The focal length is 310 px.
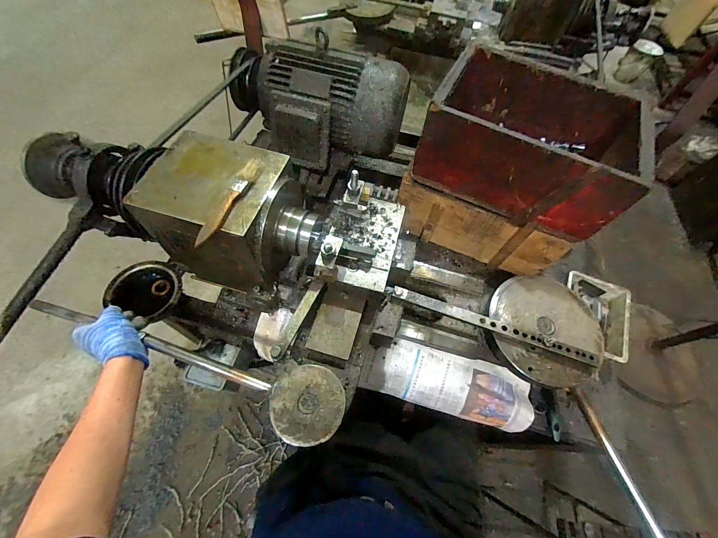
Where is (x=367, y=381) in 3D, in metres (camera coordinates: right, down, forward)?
(0.016, 0.219, 0.594)

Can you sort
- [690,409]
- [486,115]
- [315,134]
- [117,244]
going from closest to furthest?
1. [315,134]
2. [486,115]
3. [117,244]
4. [690,409]

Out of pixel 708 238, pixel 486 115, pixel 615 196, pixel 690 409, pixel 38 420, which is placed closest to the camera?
pixel 615 196

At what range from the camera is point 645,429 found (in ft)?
4.293

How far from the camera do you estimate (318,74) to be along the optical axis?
605mm

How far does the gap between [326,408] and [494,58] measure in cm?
69.3

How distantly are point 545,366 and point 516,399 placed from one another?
0.376 feet

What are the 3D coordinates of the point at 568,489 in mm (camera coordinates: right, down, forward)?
(801, 845, 1176)

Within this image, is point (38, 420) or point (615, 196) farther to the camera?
point (38, 420)

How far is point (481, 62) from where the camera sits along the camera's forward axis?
60.6 centimetres

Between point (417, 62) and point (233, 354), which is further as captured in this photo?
point (417, 62)

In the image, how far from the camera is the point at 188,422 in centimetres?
119.1

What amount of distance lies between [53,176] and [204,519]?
112.8 centimetres

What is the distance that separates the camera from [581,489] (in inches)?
44.89

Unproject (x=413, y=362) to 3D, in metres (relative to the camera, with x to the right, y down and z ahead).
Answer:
(0.103, 0.178, 0.586)

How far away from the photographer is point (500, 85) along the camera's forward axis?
629 millimetres

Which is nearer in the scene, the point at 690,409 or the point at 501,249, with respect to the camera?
the point at 501,249

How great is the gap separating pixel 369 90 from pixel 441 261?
0.398 m

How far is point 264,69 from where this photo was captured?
0.636m

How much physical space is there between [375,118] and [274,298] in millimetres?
401

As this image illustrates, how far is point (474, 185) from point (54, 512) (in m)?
0.691

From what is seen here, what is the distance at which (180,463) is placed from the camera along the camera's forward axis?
3.639 ft

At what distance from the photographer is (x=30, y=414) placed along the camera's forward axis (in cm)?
117.9
